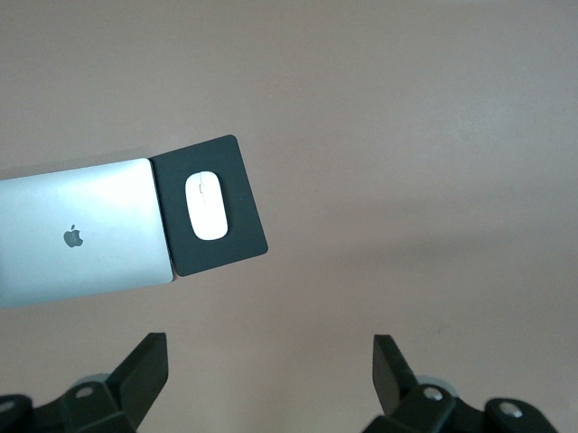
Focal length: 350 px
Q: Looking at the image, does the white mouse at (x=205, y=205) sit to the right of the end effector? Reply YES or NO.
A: NO
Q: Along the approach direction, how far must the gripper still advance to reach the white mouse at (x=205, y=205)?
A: 41.4 centimeters
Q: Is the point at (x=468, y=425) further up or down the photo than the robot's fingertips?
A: down
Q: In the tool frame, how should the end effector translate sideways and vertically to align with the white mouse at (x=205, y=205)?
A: left 13.2 centimeters / up 5.1 centimeters
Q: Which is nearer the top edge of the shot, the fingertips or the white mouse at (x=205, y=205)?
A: the white mouse at (x=205, y=205)
